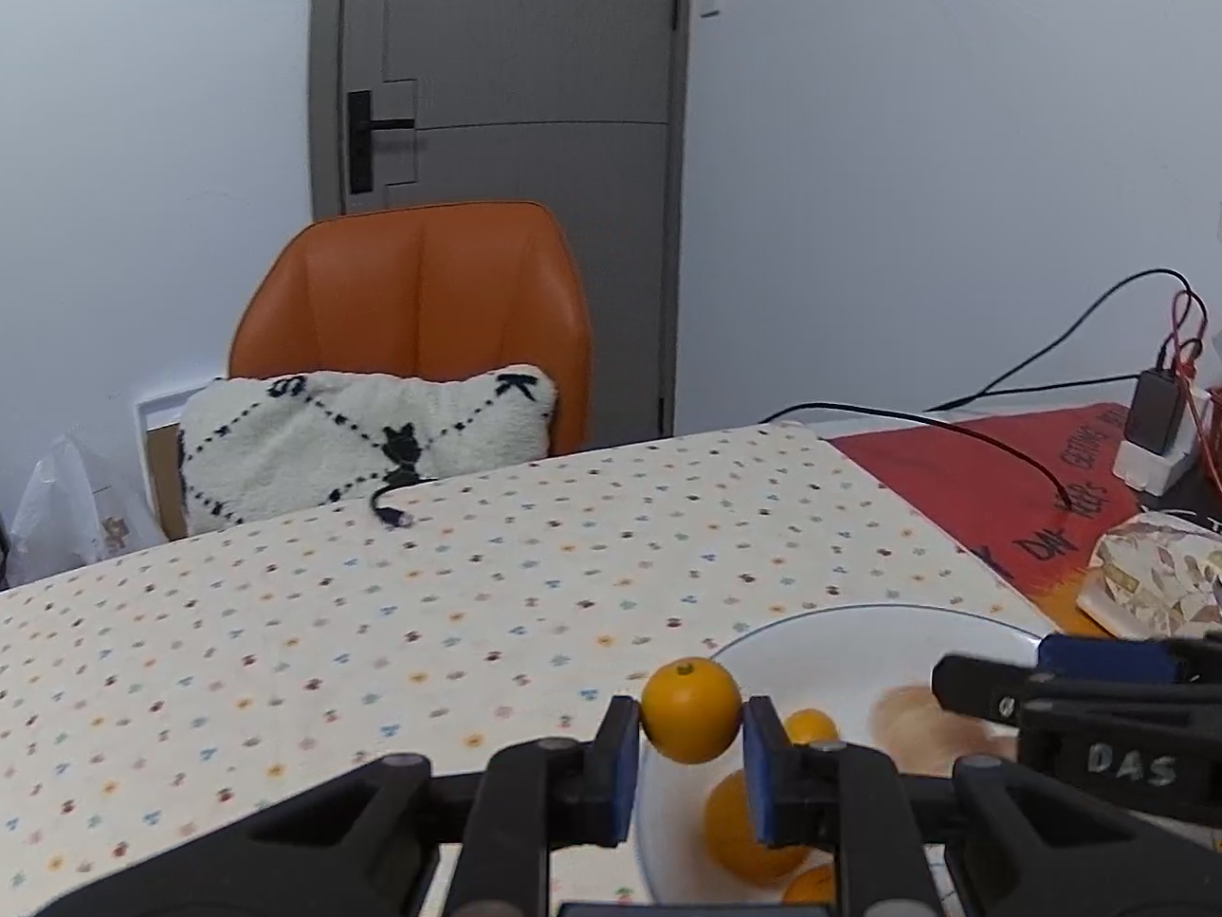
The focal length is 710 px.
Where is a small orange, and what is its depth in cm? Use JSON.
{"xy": [689, 702], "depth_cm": 15.0}
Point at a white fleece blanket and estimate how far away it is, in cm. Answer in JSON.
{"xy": [325, 436], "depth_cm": 70.4}
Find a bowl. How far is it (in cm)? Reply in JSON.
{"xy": [836, 659], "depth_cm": 28.5}
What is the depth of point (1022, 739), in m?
0.159
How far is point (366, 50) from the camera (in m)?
1.110
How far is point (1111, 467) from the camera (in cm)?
55.6
